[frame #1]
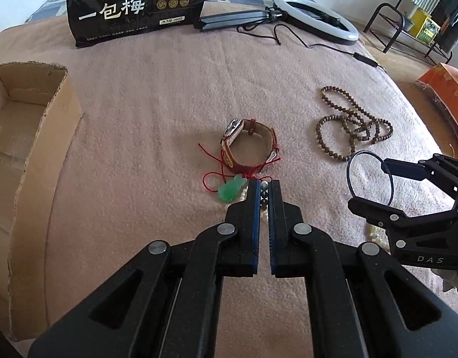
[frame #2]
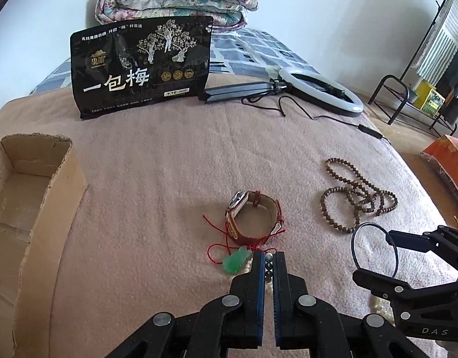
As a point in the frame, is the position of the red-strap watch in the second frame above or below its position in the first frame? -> Below.
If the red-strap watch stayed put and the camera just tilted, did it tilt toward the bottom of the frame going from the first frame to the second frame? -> No.
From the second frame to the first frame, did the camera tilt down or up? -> Down.
